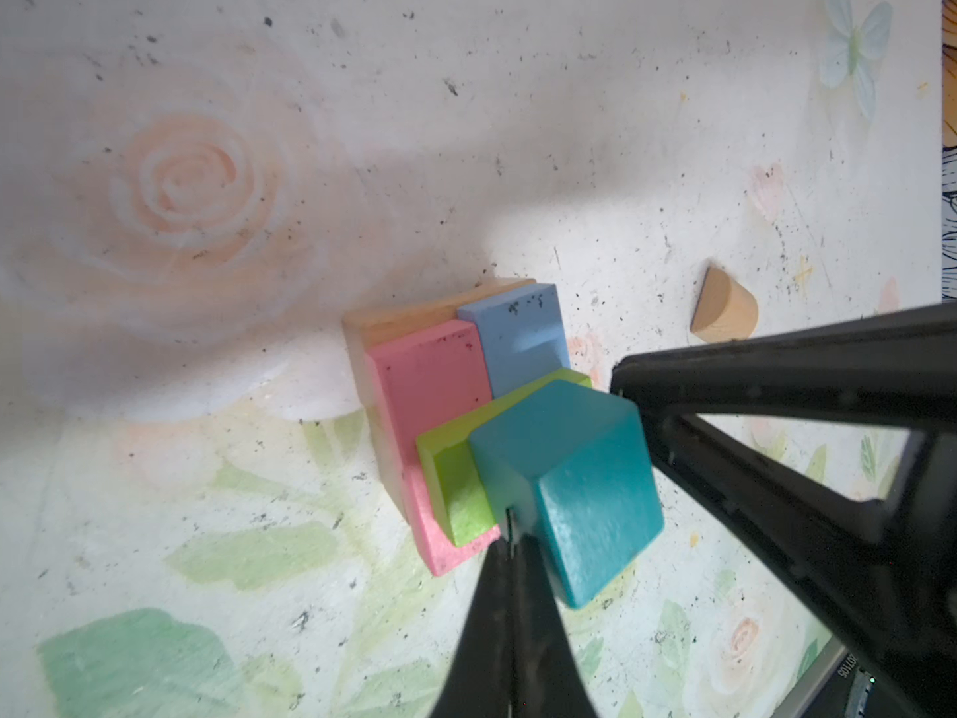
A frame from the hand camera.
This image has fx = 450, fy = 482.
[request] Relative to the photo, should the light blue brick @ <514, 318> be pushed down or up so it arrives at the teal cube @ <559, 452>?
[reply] down
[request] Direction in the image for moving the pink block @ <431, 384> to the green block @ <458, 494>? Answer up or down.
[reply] down
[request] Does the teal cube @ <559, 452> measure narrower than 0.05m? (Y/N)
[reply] Y
